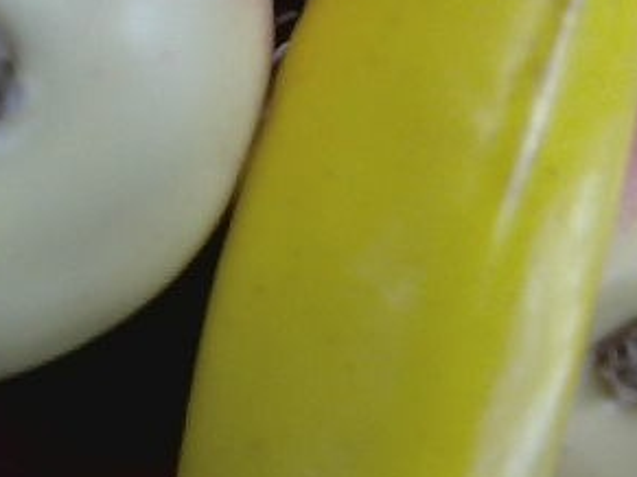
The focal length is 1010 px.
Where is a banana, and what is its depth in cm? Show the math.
Pixel: (414, 254)
Endpoints: (269, 105), (620, 183)
Size in the image = √((620 − 269)² + (183 − 105)²) = 360 px
Actual size ≈ 3.7 cm
Distance = focal length × actual size / size in the image = 1010 × 3.7 / 360 = 10.4 cm
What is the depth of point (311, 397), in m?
0.097
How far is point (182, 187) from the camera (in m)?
0.105
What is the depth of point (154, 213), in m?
0.104
